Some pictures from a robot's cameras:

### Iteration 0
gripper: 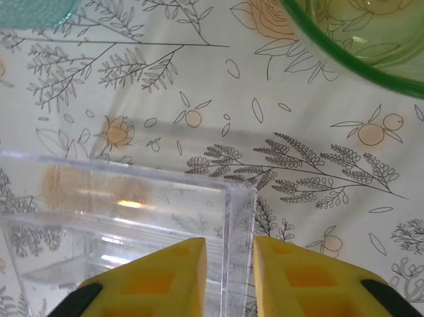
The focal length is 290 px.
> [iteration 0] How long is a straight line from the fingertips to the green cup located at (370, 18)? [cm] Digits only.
12

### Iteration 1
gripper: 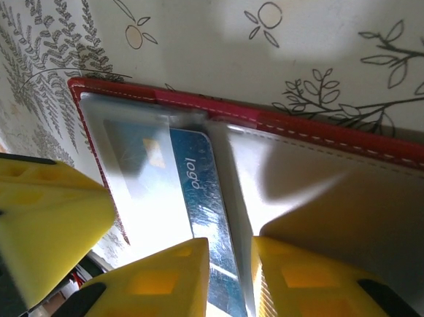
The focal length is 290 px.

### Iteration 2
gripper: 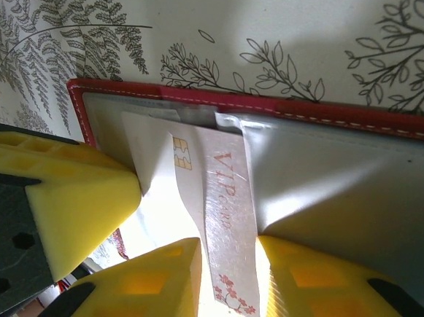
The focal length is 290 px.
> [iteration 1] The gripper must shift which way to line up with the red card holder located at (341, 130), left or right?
right
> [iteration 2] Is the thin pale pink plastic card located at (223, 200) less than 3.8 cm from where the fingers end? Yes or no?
yes
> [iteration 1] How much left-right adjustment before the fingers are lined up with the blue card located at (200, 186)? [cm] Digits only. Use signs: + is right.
-1
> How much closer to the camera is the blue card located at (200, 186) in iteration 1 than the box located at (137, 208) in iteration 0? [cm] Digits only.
8
